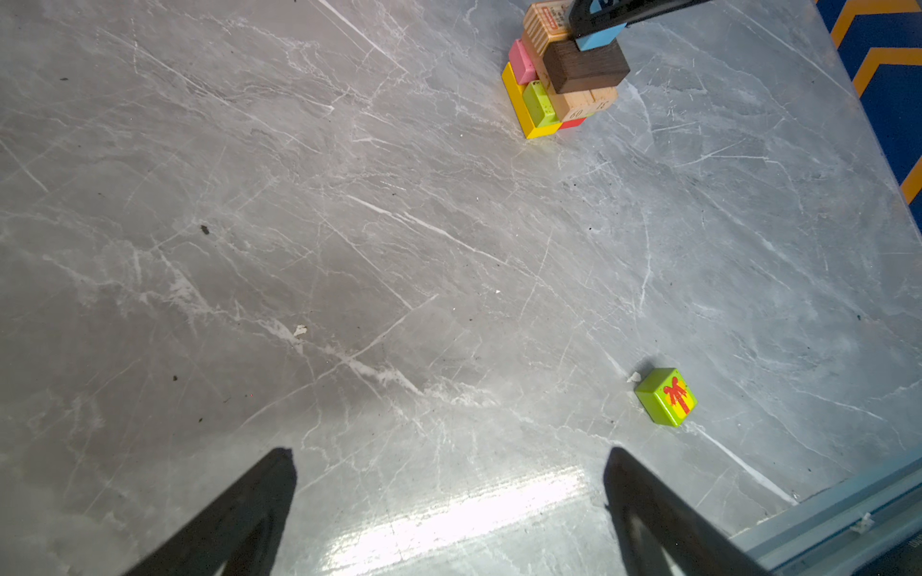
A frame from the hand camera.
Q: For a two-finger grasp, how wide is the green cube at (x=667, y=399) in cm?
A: 3.4 centimetres
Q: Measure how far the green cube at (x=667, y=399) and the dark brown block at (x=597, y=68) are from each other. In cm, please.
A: 23.0 centimetres
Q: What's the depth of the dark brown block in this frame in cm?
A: 23.4 centimetres
